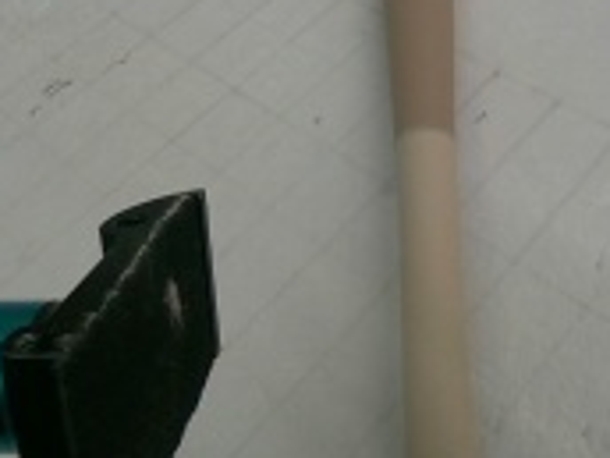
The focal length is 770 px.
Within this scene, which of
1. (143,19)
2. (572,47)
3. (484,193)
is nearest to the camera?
(484,193)

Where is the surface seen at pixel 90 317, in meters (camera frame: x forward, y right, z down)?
(0.074, -0.019, 0.008)

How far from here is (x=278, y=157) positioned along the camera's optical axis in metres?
0.21

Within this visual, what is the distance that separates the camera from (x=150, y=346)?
0.09 meters

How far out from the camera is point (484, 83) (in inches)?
8.21

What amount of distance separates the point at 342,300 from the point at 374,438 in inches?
1.33

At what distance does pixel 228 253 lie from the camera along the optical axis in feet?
0.64

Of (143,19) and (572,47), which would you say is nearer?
(572,47)

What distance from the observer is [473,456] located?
0.493 ft

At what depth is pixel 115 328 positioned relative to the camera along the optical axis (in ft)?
0.26

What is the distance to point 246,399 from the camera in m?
0.17

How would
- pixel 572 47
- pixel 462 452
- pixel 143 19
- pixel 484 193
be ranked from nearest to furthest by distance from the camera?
pixel 462 452 < pixel 484 193 < pixel 572 47 < pixel 143 19

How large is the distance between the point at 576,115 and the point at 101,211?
127mm

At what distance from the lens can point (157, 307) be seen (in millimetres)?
87

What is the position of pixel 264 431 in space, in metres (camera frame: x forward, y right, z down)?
(0.167, -0.008, 0.043)

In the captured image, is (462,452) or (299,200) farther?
(299,200)

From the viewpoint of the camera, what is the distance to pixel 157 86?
0.23 meters

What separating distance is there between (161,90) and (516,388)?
13.4 cm

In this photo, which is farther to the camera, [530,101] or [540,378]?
[530,101]

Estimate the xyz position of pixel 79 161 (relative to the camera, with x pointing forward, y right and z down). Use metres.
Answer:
(0.222, -0.061, -0.019)

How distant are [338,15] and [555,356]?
0.13 m

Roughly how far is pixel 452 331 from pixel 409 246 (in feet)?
0.08
